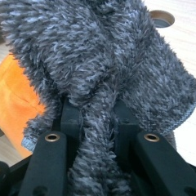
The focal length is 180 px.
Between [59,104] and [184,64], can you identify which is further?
[184,64]

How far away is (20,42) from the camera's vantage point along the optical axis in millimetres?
77

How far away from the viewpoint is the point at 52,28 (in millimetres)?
79

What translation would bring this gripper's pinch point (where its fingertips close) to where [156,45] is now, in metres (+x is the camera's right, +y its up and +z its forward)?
(0.040, 0.039, 0.001)

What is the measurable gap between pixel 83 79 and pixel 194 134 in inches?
6.82

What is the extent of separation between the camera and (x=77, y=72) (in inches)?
3.28

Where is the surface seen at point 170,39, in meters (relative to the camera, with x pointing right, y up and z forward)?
(0.112, 0.090, 0.289)

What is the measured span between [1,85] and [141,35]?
100mm

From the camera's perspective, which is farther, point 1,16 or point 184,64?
point 184,64

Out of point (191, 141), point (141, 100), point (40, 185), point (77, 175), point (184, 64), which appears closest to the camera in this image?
point (40, 185)

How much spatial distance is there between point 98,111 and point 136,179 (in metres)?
0.032

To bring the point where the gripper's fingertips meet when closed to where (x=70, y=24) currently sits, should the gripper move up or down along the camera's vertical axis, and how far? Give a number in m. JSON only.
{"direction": "up", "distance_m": 0.041}

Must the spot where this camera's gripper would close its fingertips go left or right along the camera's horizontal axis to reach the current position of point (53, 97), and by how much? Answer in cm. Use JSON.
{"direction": "left", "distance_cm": 1.8}

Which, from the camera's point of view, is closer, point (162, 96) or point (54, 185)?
point (54, 185)

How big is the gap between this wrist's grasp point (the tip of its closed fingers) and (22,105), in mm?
46

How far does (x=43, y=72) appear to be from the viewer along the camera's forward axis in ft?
0.275

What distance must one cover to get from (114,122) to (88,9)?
2.23 inches

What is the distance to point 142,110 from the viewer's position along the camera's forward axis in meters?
0.108

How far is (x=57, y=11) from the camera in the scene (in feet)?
0.263

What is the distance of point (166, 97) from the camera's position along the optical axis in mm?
110

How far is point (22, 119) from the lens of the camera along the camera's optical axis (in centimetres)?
11.2

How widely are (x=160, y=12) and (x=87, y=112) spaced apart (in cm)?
31.4

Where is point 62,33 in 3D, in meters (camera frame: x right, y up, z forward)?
(-0.016, 0.030, 0.080)

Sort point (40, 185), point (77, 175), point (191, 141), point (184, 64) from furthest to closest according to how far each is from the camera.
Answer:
1. point (184, 64)
2. point (191, 141)
3. point (77, 175)
4. point (40, 185)

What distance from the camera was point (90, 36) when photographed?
0.278 feet

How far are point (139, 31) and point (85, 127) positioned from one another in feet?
0.196

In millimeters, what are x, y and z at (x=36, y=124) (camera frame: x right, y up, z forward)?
(-31, -13, 87)
